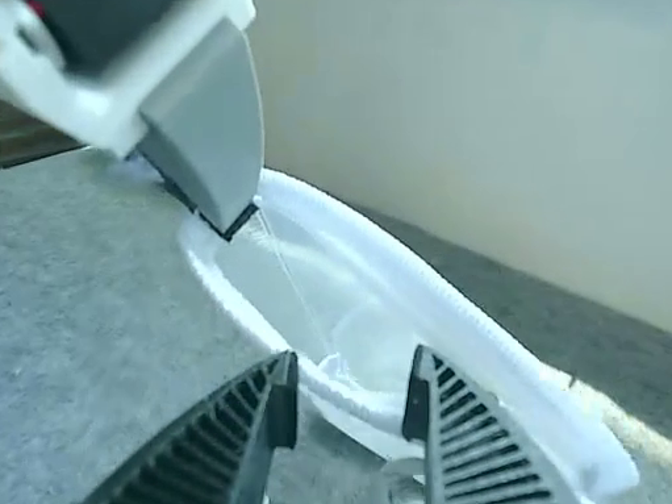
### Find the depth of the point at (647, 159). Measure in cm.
It's 39.6 cm away.

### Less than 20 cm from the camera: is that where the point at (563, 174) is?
Nope.

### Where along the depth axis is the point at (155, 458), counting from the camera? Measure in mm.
Looks like 91 mm.

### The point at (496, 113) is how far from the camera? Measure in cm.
Somewhere near 45.3 cm.

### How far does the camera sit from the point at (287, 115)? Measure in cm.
Close to 59.8 cm.

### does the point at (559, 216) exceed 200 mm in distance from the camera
Yep.

